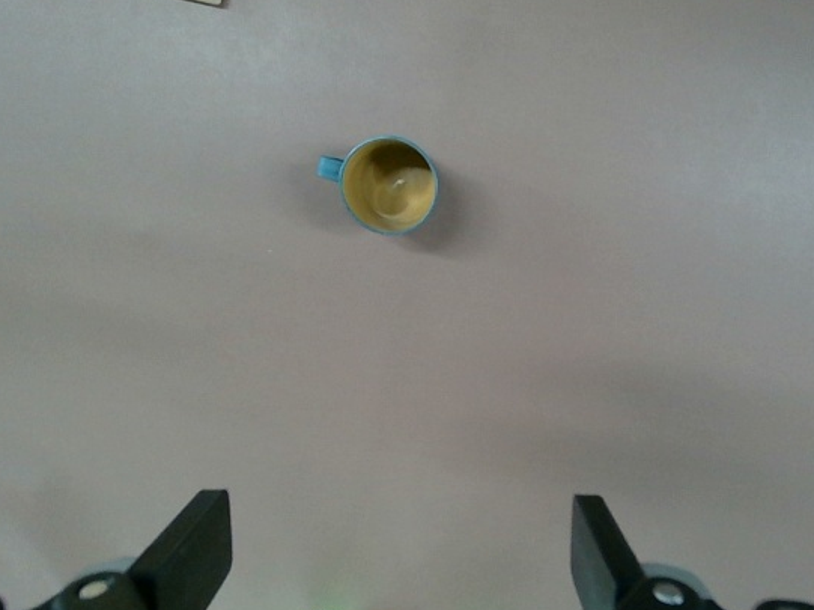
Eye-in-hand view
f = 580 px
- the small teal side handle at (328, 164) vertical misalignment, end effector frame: up by 13.1cm
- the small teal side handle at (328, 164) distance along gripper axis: 35.4cm
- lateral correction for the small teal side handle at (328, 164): left
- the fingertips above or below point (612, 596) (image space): above
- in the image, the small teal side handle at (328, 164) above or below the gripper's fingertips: above
